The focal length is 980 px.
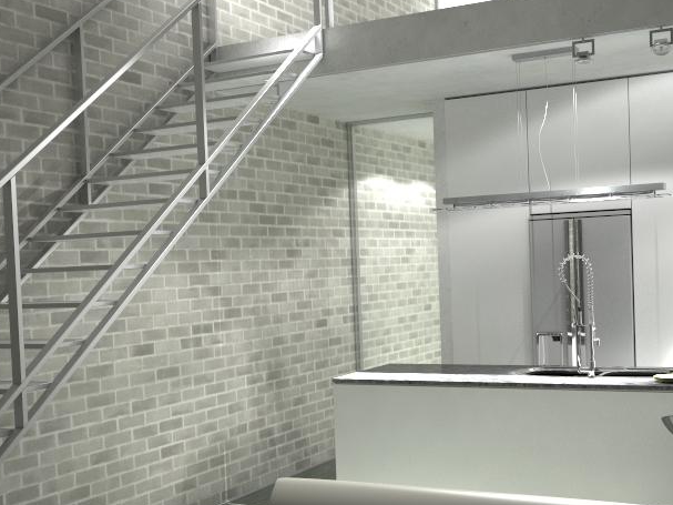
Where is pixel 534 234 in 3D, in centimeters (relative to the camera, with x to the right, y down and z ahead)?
(152, -13, 756)

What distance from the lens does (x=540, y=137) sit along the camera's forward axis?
7.58m

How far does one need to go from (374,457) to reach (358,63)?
2586 millimetres

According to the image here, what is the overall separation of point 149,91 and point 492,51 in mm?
2234

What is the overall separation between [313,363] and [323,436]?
659 mm

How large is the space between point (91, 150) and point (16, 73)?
2.45ft

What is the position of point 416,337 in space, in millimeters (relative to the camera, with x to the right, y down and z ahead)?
(712, 763, 8758)

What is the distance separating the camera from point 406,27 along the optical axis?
6.45m

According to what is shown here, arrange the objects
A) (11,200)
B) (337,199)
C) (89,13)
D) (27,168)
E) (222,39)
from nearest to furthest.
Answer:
1. (11,200)
2. (27,168)
3. (89,13)
4. (222,39)
5. (337,199)

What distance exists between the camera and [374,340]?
8.95 metres

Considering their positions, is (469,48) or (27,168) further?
(469,48)

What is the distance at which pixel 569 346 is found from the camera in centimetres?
741

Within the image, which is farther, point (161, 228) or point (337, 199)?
point (337, 199)

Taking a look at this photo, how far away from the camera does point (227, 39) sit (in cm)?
737

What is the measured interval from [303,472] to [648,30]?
4344 mm

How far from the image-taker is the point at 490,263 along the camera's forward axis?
7761 mm

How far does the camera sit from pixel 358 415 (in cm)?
619

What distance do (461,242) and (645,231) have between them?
1415 mm

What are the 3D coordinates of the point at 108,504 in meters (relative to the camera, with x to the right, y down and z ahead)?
(-1.40, 1.54, 5.95)

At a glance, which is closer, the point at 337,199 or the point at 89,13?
the point at 89,13

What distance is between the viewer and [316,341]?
8.39 metres

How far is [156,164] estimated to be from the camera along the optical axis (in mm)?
6539

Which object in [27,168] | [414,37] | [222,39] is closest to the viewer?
[27,168]
